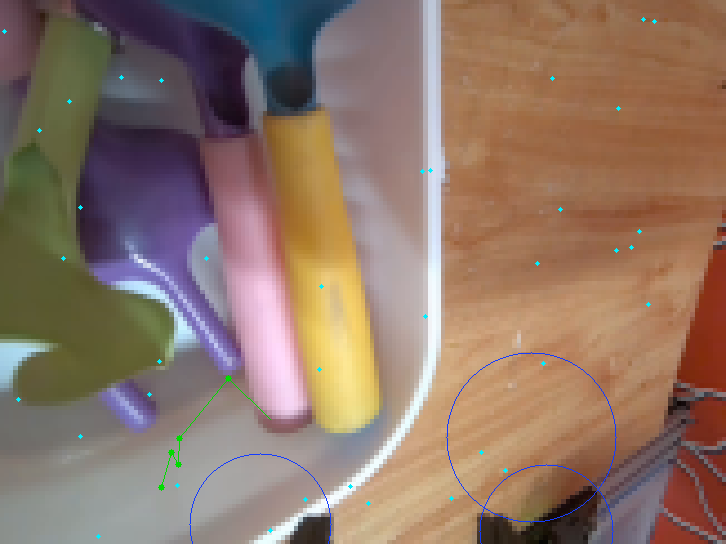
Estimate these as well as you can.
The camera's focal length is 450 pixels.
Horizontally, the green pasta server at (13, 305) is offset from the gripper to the left.
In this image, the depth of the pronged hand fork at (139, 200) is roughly twelve centimetres.
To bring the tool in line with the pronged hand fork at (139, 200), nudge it left.
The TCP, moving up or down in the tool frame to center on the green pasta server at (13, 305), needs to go four centimetres up.
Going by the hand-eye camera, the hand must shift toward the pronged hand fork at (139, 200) up.
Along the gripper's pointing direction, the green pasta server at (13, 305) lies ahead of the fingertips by two centimetres.
